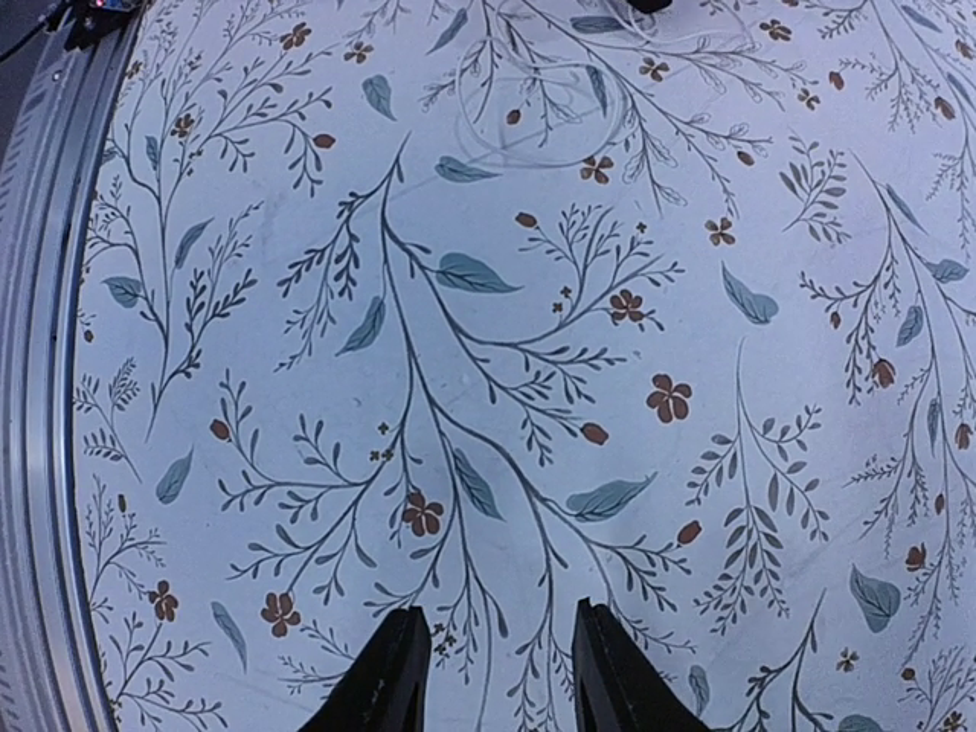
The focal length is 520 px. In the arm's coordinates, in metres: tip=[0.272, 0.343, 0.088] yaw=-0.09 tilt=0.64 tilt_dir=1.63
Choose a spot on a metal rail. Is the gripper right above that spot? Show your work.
Metal rail: at (40, 382)
Going straight down, the gripper lands at: (520, 556)
Error right in the picture ≈ -0.257 m
Error up in the picture ≈ 0.067 m
Picture right, in the arm's axes = (cos(yaw), sin(yaw)) = (cos(-0.09), sin(-0.09)) = (0.996, -0.090)
Picture up, in the arm's axes = (-sin(yaw), cos(yaw)) = (0.090, 0.996)
Move = error right × picture right + error up × picture up = -0.257 × (0.996, -0.090) + 0.067 × (0.090, 0.996) = (-0.250, 0.090) m
Goal = tip + move = (0.272, 0.343) + (-0.250, 0.090) = (0.022, 0.433) m
Distance to move = √((-0.250)² + 0.090²) = 0.266 m
Lined up (within 0.02 m)? 0.266 ≥ 0.02, so no
